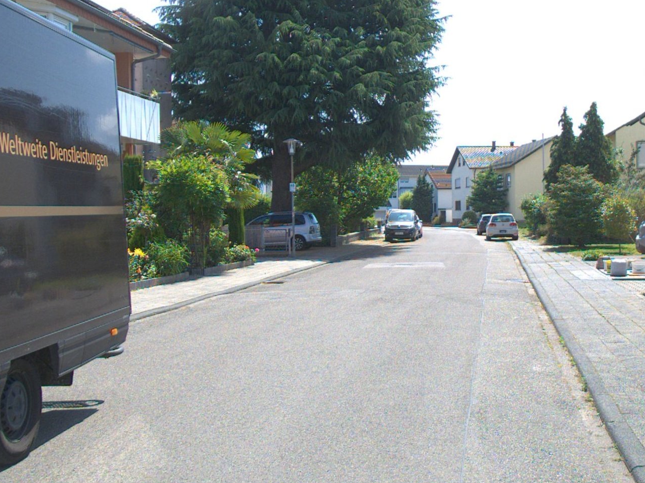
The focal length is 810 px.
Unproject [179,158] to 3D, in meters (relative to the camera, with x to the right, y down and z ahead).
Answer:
(-3.98, -2.19, 22.81)

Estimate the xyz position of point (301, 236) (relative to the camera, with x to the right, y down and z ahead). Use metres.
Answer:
(-0.91, -0.22, 35.85)

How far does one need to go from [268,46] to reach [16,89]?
2793 cm

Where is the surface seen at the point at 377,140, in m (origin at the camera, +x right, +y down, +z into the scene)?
(2.30, -4.03, 33.85)

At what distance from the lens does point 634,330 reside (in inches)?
403

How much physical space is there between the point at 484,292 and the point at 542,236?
26993mm

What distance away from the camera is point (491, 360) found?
8707 millimetres

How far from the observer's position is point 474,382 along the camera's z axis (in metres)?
7.58

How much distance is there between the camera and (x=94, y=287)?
6.15m

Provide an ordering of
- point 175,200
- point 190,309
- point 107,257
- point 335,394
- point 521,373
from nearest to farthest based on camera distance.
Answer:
1. point 107,257
2. point 335,394
3. point 521,373
4. point 190,309
5. point 175,200

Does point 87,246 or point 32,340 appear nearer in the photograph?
point 32,340

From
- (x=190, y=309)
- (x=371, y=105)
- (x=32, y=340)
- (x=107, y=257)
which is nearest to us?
(x=32, y=340)

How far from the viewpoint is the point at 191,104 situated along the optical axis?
40.1 meters

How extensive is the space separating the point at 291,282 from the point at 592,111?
35.4 m

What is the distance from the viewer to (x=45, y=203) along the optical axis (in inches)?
213

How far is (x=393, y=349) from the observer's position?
930 centimetres

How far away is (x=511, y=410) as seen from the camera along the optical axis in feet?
21.4

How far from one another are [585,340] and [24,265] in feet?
23.0

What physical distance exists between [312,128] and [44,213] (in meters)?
28.5

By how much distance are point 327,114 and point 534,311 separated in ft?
70.2

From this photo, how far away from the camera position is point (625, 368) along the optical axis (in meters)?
7.93

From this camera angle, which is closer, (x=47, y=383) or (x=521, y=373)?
(x=47, y=383)
